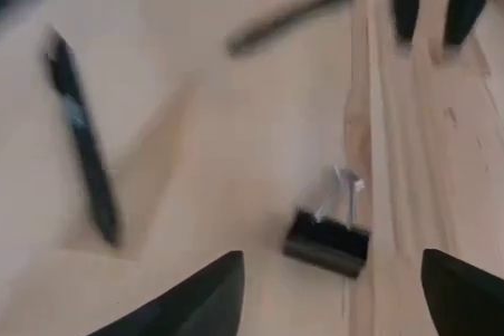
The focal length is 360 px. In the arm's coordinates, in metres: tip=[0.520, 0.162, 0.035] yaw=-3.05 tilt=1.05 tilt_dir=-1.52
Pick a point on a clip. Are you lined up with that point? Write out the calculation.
Clip: pixel (325, 246)
Spot straight below the gripper: (326, 309)
Gap right in the picture ≈ -0.001 m
Gap up in the picture ≈ 0.022 m
Picture right, in the arm's axes = (cos(yaw), sin(yaw)) = (cos(-3.05), sin(-3.05)) = (-0.996, -0.091)
Picture up, in the arm's axes = (-sin(yaw), cos(yaw)) = (0.091, -0.996)
Move = gap right * picture right + gap up * picture up = -0.001 * (-0.996, -0.091) + 0.022 * (0.091, -0.996) = (0.003, -0.022) m
Target = tip + move = (0.520, 0.162) + (0.003, -0.022) = (0.523, 0.140) m
Length of the move = sqrt(0.003^2 + (-0.022)^2) = 0.022 m
Lined up (within 0.02 m)? 0.022 >= 0.02, so no
